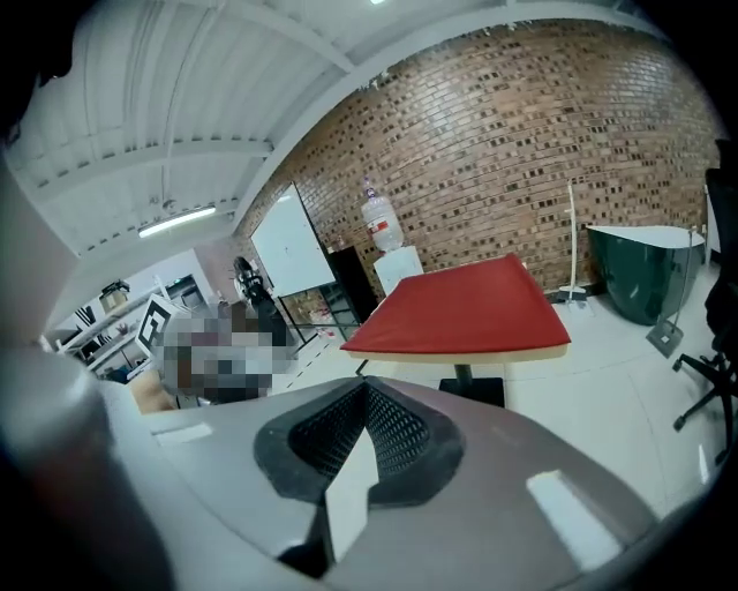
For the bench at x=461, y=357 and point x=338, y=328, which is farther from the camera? Point x=338, y=328.
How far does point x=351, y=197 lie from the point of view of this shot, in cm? 168cm.
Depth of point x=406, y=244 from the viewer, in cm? 163cm.
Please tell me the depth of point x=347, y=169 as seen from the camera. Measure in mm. 1546mm.
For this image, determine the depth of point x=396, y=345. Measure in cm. 49cm.
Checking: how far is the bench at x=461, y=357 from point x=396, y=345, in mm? 184mm.
